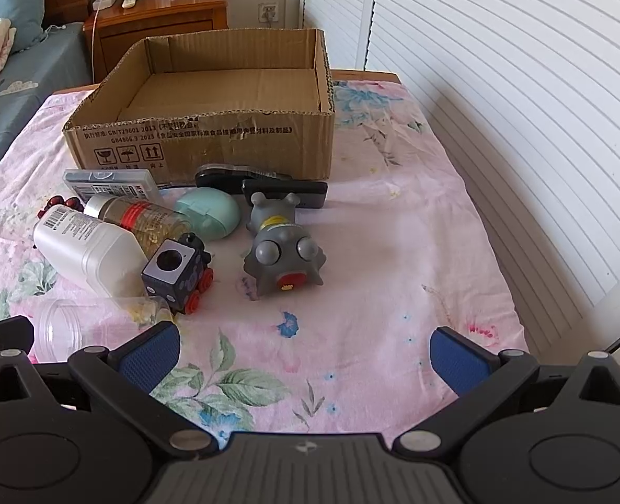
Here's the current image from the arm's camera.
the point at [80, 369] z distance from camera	0.074 m
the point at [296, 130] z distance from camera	0.316 m
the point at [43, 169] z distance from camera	0.374 m
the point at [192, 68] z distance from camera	0.491 m
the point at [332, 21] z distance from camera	1.076 m
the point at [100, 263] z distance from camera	0.226 m
